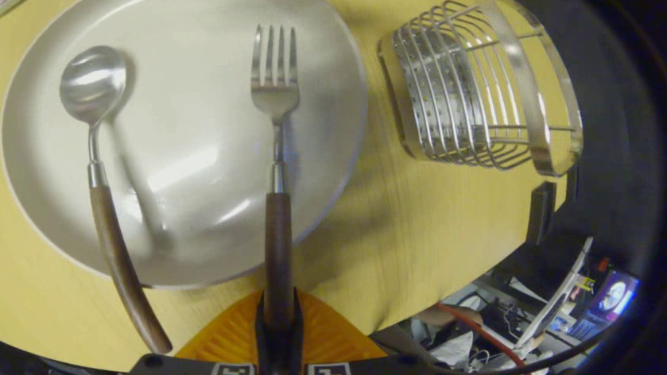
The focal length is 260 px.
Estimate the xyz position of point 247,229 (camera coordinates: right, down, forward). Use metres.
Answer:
(-0.042, 0.024, 0.122)

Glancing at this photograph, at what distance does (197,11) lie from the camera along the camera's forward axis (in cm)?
10.1

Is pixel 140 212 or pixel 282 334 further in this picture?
pixel 140 212

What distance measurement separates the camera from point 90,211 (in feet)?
0.312

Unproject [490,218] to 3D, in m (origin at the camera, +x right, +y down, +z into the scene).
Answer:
(0.152, 0.031, 0.216)

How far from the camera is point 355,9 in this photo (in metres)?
0.144

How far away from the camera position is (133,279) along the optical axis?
0.279 feet

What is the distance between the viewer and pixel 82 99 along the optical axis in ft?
0.274

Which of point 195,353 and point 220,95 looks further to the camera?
point 220,95

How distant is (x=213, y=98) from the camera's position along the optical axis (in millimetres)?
118

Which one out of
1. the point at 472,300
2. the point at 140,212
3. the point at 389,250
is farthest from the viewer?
the point at 472,300

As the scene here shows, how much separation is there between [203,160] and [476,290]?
167.7cm

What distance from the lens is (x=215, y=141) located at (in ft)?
0.402

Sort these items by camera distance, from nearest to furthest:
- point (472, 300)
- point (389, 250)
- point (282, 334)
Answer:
point (282, 334), point (389, 250), point (472, 300)

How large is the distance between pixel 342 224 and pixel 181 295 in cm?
11.7

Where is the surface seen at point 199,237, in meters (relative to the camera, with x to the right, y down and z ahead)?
(-0.069, 0.030, 0.120)

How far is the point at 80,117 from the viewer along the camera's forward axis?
0.084 metres

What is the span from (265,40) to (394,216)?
0.149 m

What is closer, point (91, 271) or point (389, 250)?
point (91, 271)

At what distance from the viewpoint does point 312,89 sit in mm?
130

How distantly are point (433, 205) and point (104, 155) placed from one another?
0.217 m

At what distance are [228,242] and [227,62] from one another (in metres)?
0.110

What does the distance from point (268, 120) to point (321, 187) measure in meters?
0.049
